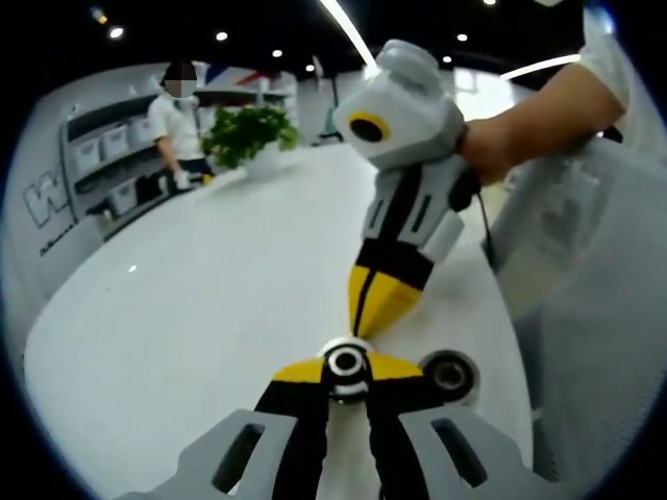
Which lies at a shorter distance from the camera: the spot at pixel column 279, row 95 or the metal wheel at column 346, row 360?
The metal wheel at column 346, row 360, it seems.

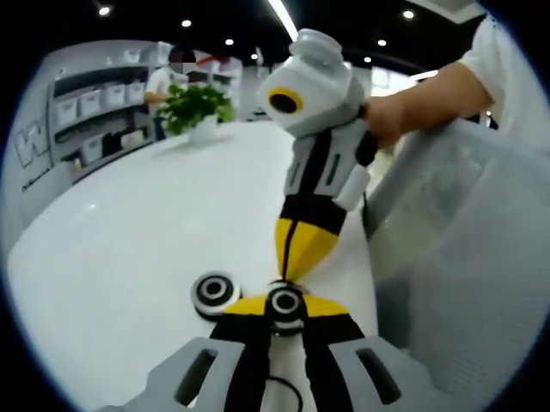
Which lies at a shorter distance from the camera: the wheel at column 284, row 300 or the spot at pixel column 376, row 233?
The wheel at column 284, row 300, it seems.

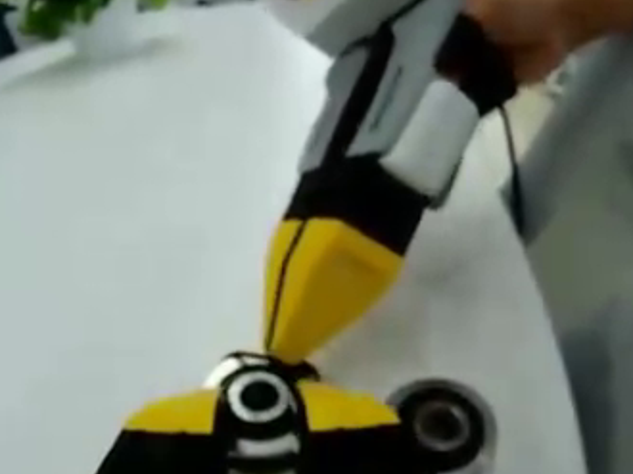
Which lies at a shorter distance from the camera: the wheel at column 257, row 407 or the spot at pixel column 223, row 263?
The wheel at column 257, row 407, it seems.

